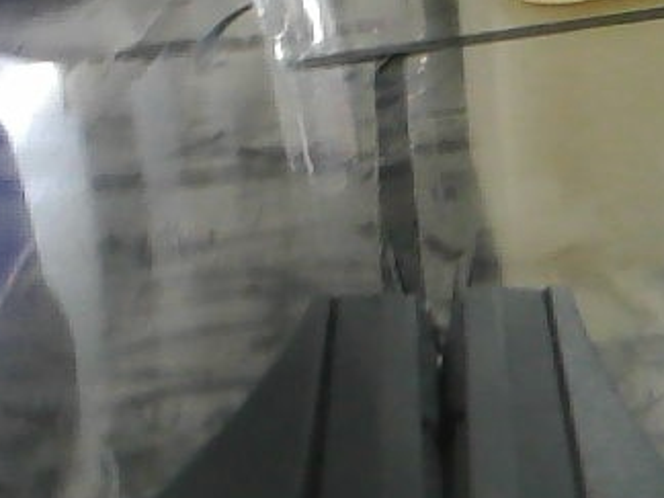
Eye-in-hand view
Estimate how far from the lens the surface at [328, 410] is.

3.7 inches

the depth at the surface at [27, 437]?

13.5 inches

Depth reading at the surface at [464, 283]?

14.6 inches

